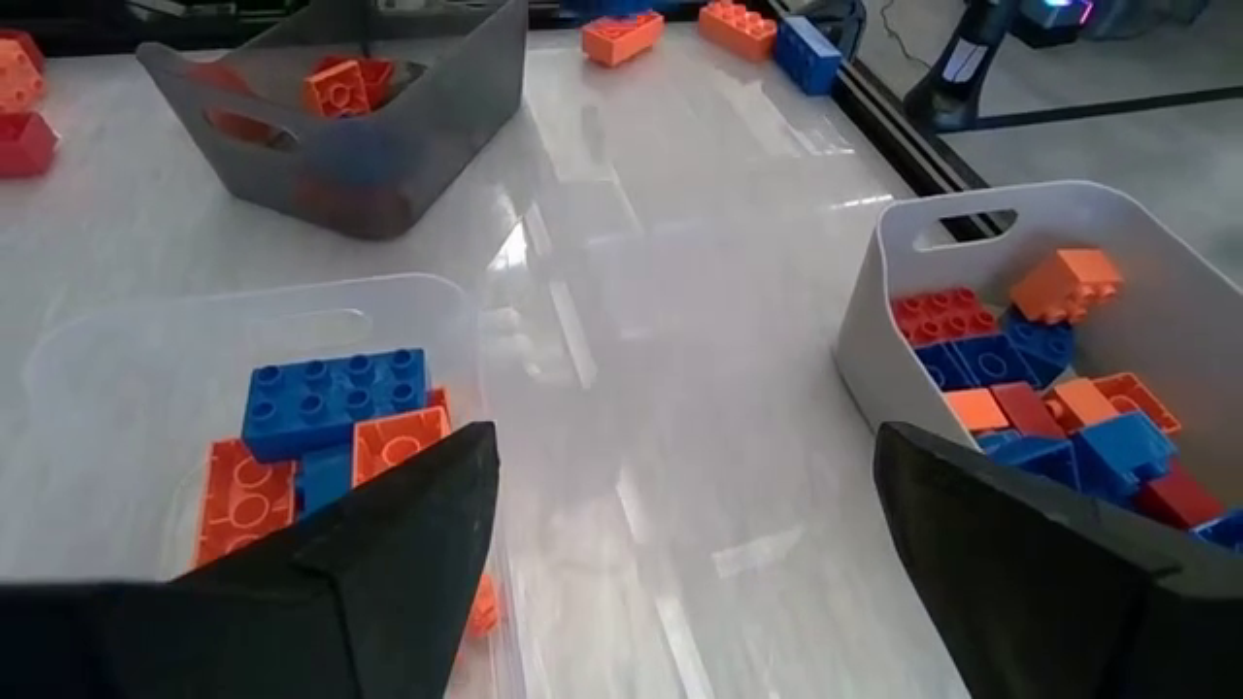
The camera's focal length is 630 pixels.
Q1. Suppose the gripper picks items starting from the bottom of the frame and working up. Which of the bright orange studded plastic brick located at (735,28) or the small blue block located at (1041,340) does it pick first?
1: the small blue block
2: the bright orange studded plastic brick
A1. 1

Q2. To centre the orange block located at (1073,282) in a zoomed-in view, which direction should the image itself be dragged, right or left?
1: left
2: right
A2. 1

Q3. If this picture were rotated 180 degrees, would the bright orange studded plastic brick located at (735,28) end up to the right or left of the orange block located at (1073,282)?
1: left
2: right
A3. 2

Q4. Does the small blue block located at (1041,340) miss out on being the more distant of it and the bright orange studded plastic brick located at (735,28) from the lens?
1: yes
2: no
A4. 1

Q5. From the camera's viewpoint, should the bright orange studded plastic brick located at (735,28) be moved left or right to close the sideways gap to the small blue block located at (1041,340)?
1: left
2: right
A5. 2

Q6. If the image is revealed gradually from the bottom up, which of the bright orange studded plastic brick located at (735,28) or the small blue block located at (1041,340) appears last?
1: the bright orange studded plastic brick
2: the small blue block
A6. 1

